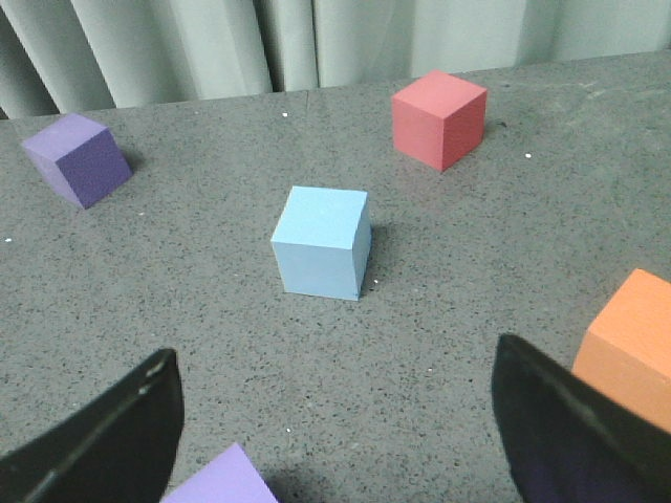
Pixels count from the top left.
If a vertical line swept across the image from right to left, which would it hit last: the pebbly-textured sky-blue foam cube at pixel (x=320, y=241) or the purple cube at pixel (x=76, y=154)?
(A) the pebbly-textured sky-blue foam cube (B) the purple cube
(B)
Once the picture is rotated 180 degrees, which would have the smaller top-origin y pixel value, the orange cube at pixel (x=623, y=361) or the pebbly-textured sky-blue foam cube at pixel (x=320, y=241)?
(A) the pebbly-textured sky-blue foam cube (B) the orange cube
(B)
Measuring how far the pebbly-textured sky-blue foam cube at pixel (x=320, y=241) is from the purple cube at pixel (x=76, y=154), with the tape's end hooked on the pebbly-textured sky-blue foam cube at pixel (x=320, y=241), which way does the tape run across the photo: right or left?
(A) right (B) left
(B)
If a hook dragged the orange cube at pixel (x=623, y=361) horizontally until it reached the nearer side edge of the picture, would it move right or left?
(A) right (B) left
(A)
